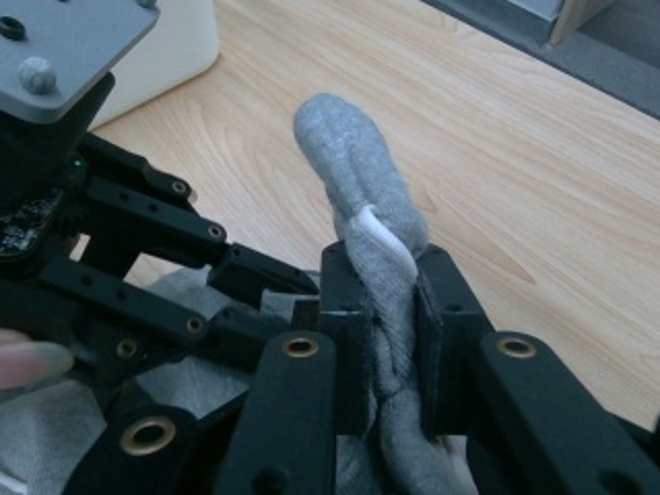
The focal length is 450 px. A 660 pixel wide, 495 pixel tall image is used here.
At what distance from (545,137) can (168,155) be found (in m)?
0.268

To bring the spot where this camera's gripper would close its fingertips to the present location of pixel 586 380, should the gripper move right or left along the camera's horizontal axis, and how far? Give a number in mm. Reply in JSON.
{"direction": "right", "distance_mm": 118}

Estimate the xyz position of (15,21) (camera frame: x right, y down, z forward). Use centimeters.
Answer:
(-6.7, -4.8, 9.7)

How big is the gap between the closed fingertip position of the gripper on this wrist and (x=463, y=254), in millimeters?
167

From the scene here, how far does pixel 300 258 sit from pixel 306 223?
26mm

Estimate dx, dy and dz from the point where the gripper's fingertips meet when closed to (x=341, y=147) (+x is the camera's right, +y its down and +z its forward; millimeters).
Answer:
(-9, -29, -13)

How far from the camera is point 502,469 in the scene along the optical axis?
0.061 metres

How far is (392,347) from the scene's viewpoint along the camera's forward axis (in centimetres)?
8.9

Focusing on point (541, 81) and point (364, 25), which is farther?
point (364, 25)

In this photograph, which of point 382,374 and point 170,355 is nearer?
point 382,374

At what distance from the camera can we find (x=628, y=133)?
1.048 ft

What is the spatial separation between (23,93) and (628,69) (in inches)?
63.78

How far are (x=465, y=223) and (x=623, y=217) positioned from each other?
102 mm

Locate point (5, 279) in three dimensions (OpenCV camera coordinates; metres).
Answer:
(-0.084, 0.008, 0.117)

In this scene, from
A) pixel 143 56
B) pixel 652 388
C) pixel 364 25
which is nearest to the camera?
pixel 652 388

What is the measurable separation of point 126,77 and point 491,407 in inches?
13.12

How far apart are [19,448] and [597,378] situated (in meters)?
0.242

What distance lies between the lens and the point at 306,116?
4.21 inches

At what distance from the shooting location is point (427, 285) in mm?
87

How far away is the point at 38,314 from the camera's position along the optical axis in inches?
4.50

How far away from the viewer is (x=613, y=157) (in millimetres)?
306

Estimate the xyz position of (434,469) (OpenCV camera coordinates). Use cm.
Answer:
(2.0, 4.1, 8.3)

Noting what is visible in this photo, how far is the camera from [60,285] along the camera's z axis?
119 millimetres

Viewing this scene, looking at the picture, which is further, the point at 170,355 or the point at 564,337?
the point at 564,337

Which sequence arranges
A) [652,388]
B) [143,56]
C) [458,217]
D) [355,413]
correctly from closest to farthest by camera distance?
1. [355,413]
2. [652,388]
3. [458,217]
4. [143,56]

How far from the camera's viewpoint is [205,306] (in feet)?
0.588

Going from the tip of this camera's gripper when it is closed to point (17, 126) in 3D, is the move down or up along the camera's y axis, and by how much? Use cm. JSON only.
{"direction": "up", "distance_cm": 3.5}
